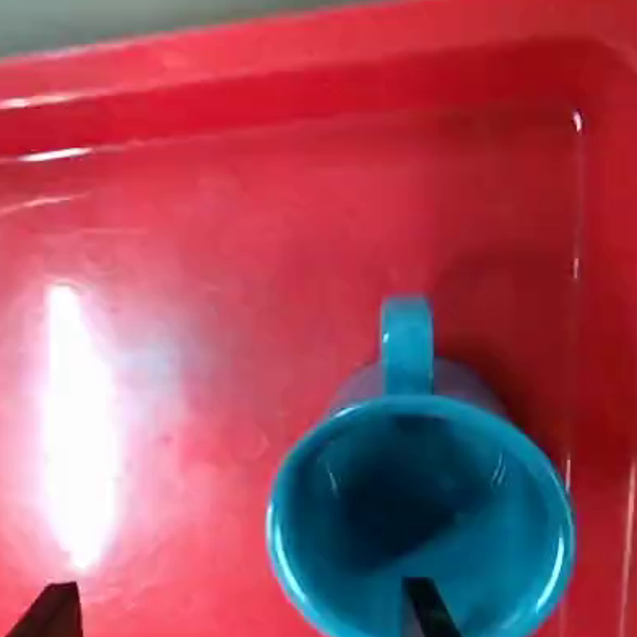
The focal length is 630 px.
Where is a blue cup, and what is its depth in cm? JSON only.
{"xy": [413, 483], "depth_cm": 22.2}
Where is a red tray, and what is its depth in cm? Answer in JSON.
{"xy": [70, 286], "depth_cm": 23.4}
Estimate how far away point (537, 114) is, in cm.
18.6
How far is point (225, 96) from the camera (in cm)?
18.4
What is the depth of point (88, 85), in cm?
18.2
